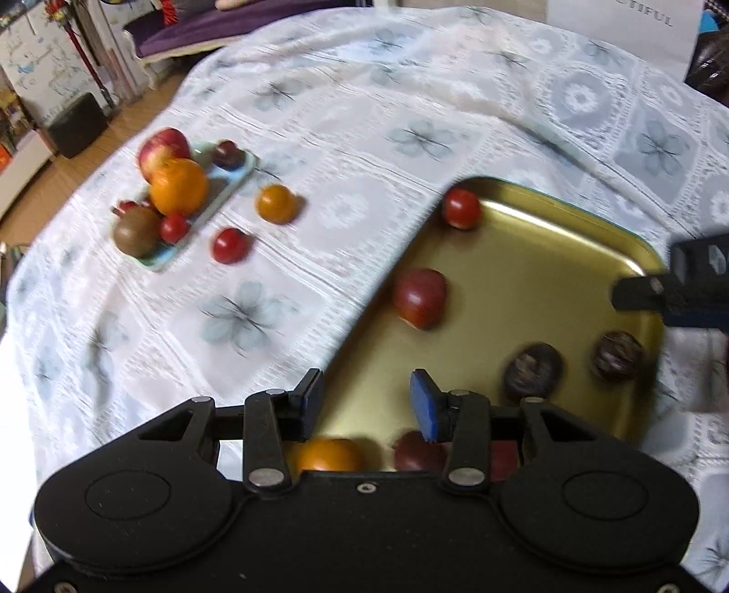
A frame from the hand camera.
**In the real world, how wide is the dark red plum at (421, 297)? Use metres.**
About 0.039 metres

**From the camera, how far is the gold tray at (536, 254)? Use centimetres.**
About 26.2 centimetres

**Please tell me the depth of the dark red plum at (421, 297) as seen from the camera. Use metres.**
About 0.228 metres

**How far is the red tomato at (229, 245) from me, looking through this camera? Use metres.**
About 0.293 metres

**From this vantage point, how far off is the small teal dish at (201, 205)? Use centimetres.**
About 35.3 centimetres

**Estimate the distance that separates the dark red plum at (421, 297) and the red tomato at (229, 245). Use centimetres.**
About 18.3 centimetres

